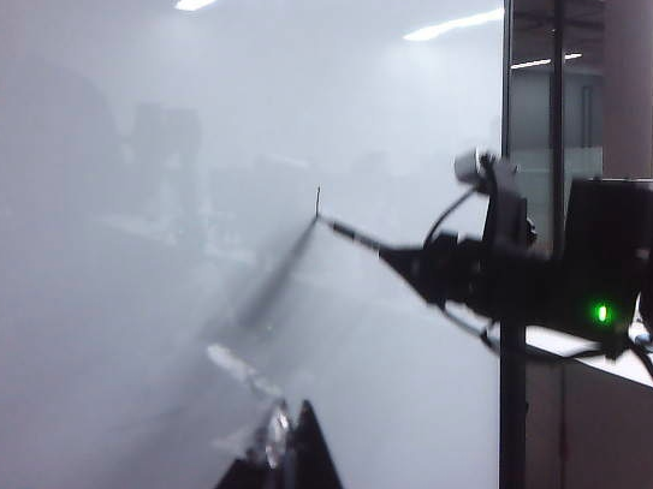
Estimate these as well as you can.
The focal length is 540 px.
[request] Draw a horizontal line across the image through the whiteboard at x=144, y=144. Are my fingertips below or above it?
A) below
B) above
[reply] A
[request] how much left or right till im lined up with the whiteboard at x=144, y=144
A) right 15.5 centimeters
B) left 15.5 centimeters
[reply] B
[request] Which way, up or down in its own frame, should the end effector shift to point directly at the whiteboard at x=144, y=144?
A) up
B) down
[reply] B
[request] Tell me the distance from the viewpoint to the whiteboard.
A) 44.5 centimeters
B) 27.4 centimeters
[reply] A
